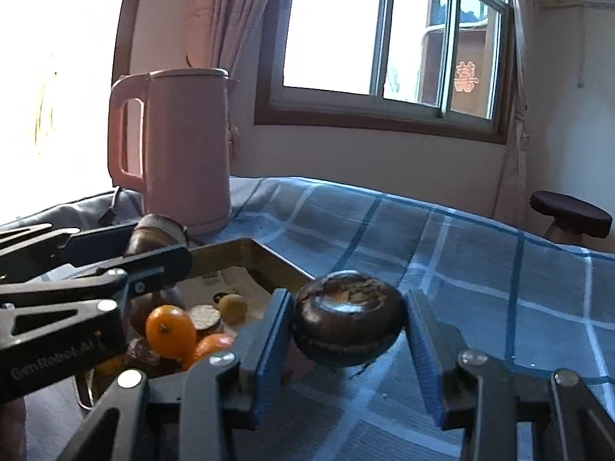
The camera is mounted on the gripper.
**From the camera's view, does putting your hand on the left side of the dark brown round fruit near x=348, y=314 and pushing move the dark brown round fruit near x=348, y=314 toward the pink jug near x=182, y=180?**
no

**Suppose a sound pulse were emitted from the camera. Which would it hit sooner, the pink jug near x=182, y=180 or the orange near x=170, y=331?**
the orange

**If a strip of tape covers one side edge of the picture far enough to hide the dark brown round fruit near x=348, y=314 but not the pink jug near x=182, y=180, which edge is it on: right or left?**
right

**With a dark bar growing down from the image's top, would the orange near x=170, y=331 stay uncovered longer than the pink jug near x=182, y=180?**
yes

